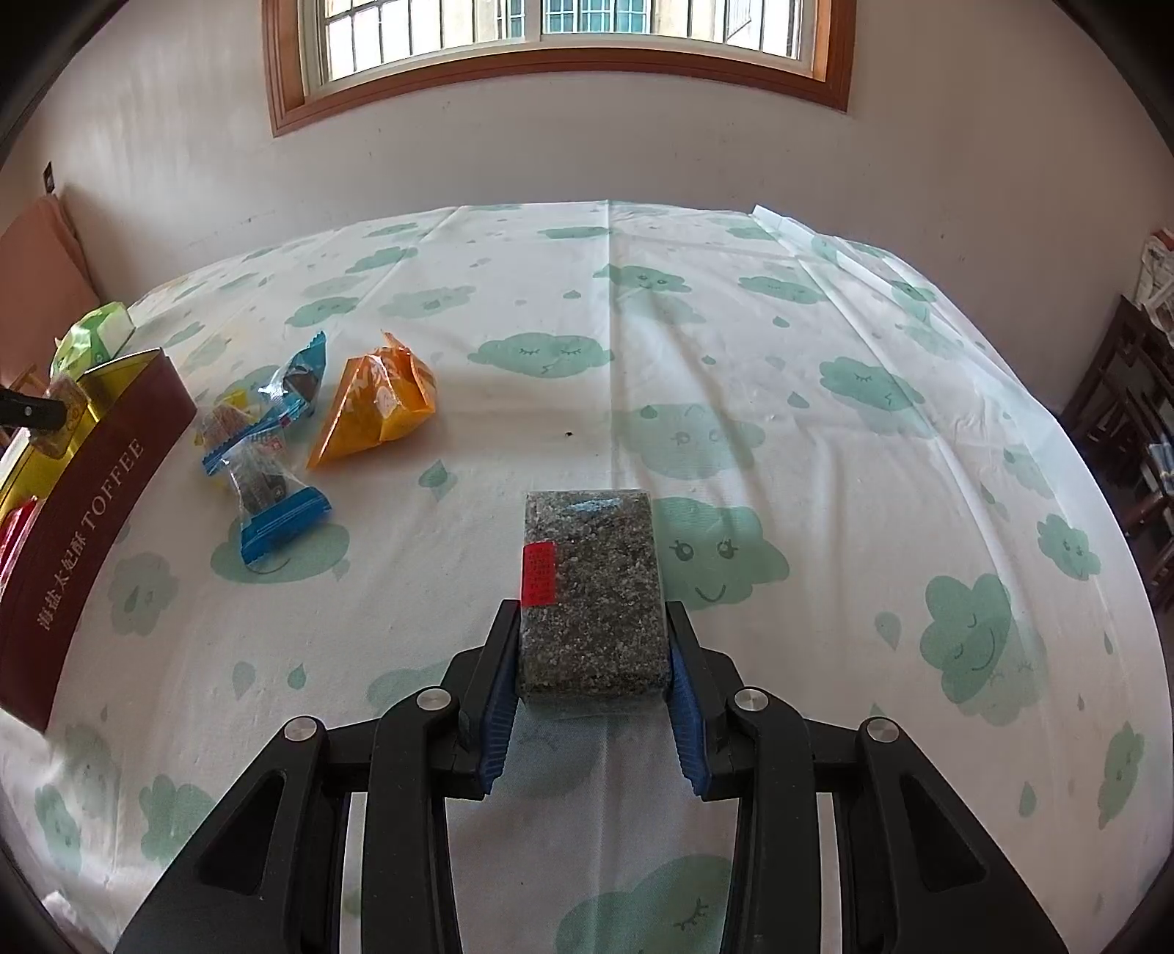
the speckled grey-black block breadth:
34 mm
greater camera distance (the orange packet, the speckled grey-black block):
the orange packet
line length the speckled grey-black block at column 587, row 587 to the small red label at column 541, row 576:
12 mm
